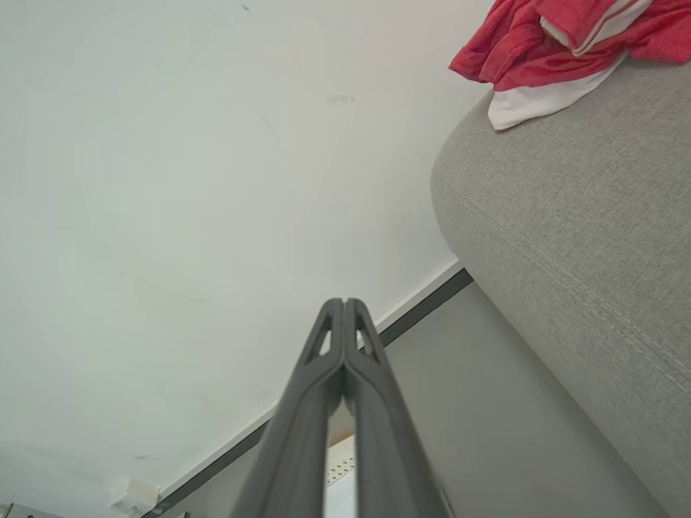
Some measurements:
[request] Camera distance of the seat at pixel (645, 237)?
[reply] 18.6 cm
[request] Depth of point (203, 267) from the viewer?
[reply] 62.6 cm
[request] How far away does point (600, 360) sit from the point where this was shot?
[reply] 20.0 cm
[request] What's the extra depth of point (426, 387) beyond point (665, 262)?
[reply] 46.6 cm
